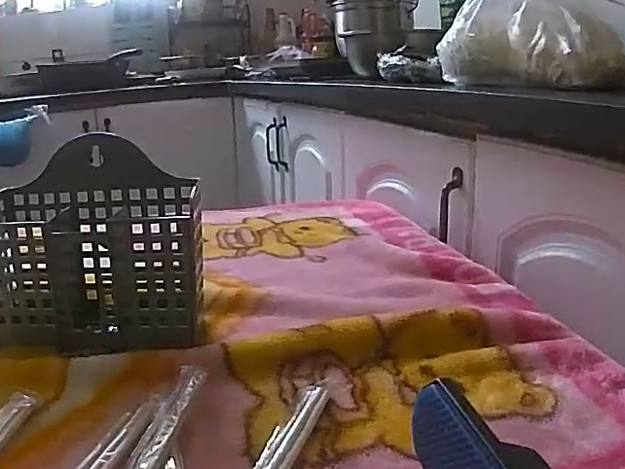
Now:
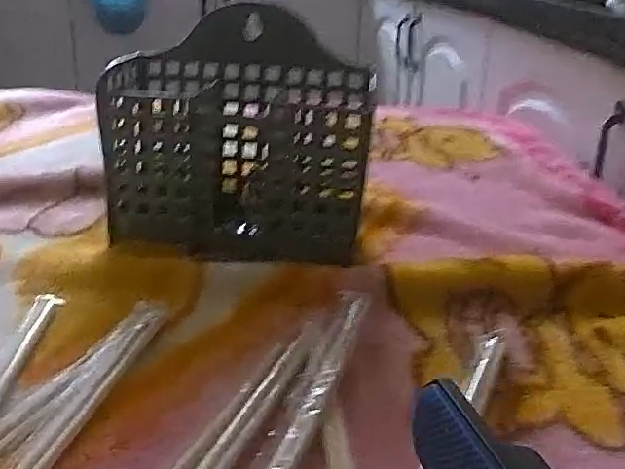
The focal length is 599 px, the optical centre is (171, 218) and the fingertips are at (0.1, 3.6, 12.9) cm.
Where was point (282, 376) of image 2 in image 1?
[129, 435]
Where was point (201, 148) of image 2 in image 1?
[58, 265]
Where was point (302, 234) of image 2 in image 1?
[148, 327]
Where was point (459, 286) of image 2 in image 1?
[291, 351]
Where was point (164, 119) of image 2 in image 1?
[28, 243]
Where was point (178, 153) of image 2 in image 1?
[41, 270]
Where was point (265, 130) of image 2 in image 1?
[110, 244]
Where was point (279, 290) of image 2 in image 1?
[131, 373]
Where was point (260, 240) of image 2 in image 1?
[116, 336]
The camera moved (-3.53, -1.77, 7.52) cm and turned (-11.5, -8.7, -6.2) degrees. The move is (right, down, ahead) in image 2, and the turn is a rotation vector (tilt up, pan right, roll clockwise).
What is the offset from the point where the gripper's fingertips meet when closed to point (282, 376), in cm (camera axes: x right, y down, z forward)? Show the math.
In image 1: (129, 435)
Lens distortion: too large to triangulate
Depth: about 27.7 cm
Right of the camera: about 5.3 cm
Down from the camera: about 7.6 cm
From the fingertips = (right, down, depth) - fingertips = (5.3, 7.6, 27.7) - (0.1, 3.6, 12.9) = (5.2, 4.0, 14.8) cm
Is that point where the fingertips would close? no
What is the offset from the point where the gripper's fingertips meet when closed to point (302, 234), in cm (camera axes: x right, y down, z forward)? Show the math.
In image 1: (148, 327)
Lens distortion: small
Corrected for the turn = (148, 327) rotated by (11.5, 8.7, 6.2) degrees = (234, 208)
Disparity in x = 234 - 302 = -68 px
Pixels from centre = 234 - 171 = 63 px
Depth = (focal length * move right - pixels from centre * move ahead) / disparity = (599 * (-3.53) - 63 * 7.52) / (-68) = (-2114.47 - 473.76) / (-68) = -2588.23 / (-68) = 38.1 cm
Right of the camera = (x - centre x) * depth / focal length = (302 - 171) * 38.1 / 599 = 8.3 cm
Down from the camera = (y - centre y) * depth / focal length = (234 - 218) * 38.1 / 599 = 1.0 cm
From the fingertips = (right, down, depth) - fingertips = (8.3, 1.0, 38.1) - (0.1, 3.6, 12.9) = (8.2, -2.6, 25.2) cm
Is that point where the fingertips would close? no
